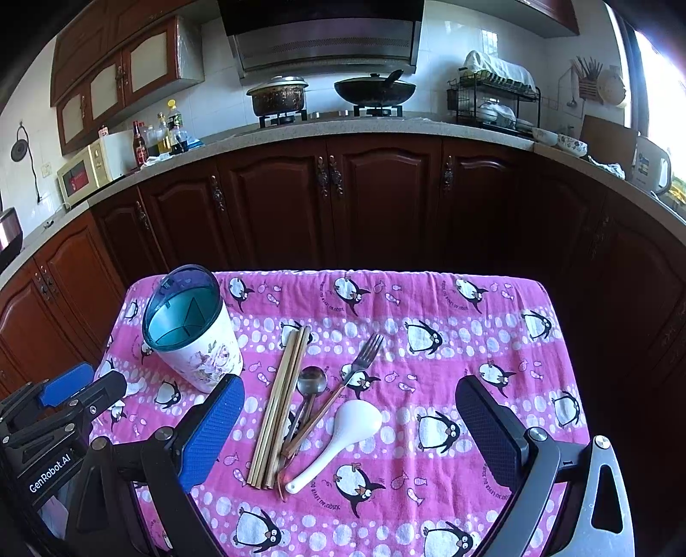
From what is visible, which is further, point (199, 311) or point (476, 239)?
point (476, 239)

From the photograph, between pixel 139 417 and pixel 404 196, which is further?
pixel 404 196

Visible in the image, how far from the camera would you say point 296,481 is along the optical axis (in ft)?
0.746

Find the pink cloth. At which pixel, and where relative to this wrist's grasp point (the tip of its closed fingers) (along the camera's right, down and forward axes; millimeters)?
(449, 325), offset (154, -6, 242)

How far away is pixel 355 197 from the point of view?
0.881m

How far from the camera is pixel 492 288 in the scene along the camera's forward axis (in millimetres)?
380

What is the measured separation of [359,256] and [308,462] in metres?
0.880

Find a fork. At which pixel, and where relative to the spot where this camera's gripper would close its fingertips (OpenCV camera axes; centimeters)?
[355, 373], offset (1.2, 5.4, 21.3)

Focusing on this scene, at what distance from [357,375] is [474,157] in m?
0.878

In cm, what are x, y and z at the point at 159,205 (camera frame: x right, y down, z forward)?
(-76.6, -40.7, 83.4)

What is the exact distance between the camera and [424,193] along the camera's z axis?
2.851ft

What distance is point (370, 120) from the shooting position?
68.6 cm

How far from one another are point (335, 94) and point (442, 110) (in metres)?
0.570

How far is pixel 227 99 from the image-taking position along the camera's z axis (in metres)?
0.984

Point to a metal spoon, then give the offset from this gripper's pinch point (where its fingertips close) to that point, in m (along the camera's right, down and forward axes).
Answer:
[310,385], offset (-0.045, 0.065, 0.188)

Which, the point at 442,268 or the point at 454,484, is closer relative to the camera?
the point at 454,484

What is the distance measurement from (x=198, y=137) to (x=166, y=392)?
4.723 feet

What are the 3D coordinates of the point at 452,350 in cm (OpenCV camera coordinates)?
(15.2, 6.5, 35.1)

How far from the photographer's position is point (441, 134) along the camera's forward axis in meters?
0.706

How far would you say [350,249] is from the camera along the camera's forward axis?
3.362 feet

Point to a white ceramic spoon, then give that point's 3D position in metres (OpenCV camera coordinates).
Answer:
(338,441), at (-0.008, 0.153, 0.268)

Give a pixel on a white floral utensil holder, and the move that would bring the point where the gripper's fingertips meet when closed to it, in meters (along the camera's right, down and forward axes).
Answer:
[193, 339], offset (-0.169, 0.001, 0.126)
